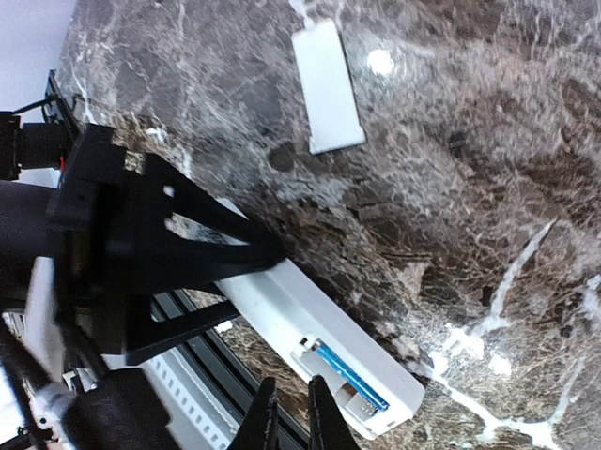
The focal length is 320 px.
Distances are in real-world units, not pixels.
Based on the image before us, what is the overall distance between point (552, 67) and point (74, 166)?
6.82 inches

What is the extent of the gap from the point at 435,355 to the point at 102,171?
0.152 metres

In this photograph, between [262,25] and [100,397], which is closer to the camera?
[100,397]

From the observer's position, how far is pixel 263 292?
0.484ft

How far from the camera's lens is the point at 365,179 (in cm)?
13.6

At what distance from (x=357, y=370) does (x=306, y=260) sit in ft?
0.195

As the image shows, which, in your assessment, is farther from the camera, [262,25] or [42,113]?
[42,113]

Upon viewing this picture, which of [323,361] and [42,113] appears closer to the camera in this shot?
[323,361]

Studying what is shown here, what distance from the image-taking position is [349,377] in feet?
0.431

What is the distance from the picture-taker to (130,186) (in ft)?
0.353

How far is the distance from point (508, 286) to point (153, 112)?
250mm

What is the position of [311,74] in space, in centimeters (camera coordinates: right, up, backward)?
(0.9, 7.1, -14.0)

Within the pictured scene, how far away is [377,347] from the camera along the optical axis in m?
0.134

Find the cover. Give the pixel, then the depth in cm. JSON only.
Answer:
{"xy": [327, 85], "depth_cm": 13.7}

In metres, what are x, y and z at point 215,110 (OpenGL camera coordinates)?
(-0.046, 0.070, -0.182)

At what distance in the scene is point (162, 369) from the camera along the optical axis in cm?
26.6

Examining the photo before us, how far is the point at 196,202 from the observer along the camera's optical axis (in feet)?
0.454

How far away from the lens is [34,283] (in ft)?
0.292
